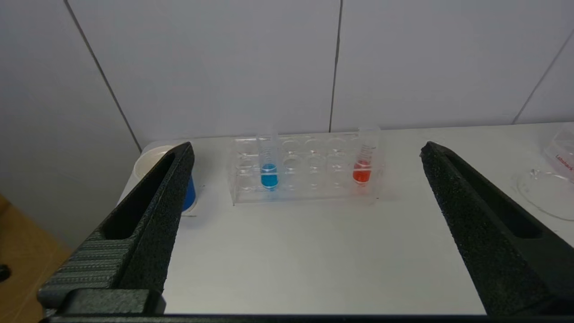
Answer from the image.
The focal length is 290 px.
<question>The surface at column 350, row 128 is how far from the camera?</question>
<answer>60.3 cm</answer>
<question>What's the camera depth reading for the surface at column 136, row 88?</question>
<answer>52.4 cm</answer>
<question>Checking: how far is the surface at column 85, row 173 from my camera right now?</question>
<answer>70.1 cm</answer>
<question>Tell me the distance between the surface at column 136, row 88 and the surface at column 117, row 80.</question>
<answer>3.3 cm</answer>
<question>What distance is the surface at column 231, row 133 from the camera at?</question>
<answer>60.7 cm</answer>
